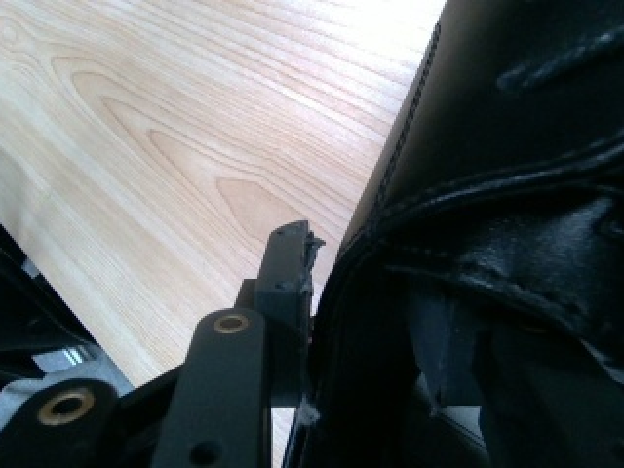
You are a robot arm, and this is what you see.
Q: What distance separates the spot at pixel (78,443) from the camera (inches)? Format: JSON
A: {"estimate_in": 2.1}
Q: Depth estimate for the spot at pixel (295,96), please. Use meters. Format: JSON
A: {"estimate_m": 0.188}
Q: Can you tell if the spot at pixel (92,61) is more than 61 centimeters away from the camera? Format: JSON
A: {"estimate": false}
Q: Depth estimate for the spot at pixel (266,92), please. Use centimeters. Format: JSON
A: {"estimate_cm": 19.6}
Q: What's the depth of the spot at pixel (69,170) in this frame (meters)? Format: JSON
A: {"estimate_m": 0.277}
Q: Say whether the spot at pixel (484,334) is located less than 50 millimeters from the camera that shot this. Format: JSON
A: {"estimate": false}
